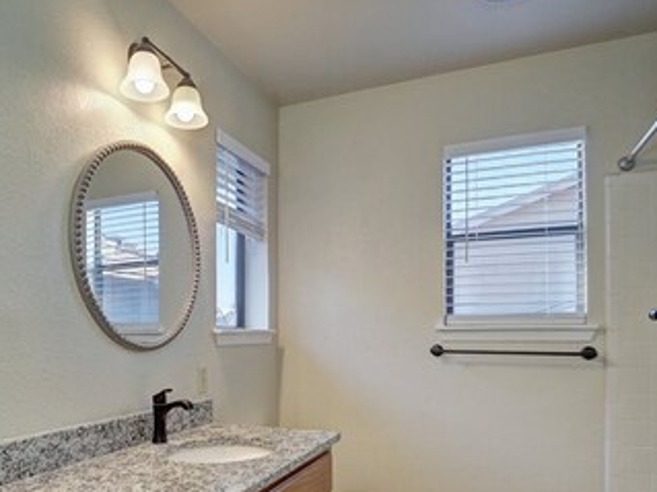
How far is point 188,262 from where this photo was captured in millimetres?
2048

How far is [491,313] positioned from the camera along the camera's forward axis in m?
2.66

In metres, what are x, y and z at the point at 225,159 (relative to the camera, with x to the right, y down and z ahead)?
(-0.49, -0.38, 2.49)

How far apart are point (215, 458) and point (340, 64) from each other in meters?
1.90

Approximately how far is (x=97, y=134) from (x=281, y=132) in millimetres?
1532

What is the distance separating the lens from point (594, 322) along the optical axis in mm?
2540

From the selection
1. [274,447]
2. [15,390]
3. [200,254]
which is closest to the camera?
[15,390]

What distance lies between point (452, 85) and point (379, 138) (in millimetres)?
391

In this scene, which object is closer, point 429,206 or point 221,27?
point 221,27

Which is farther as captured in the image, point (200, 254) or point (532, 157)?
point (532, 157)

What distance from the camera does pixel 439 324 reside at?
2676mm

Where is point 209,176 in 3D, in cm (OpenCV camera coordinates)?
(-53, -28, 230)

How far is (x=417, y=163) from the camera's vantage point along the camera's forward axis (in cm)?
286

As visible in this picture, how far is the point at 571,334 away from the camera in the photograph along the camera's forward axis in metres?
2.53

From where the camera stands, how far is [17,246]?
1.27 metres

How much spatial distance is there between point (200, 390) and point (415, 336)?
1.14 metres

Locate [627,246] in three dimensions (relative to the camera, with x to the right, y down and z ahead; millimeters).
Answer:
(1198, 40, 2543)

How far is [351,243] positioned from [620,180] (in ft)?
3.76

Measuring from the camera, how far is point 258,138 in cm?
281

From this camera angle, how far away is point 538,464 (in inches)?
97.8

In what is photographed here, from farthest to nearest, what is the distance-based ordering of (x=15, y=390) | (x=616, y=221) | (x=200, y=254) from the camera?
(x=616, y=221) → (x=200, y=254) → (x=15, y=390)

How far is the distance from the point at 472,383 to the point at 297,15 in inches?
69.6

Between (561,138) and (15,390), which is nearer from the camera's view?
(15,390)
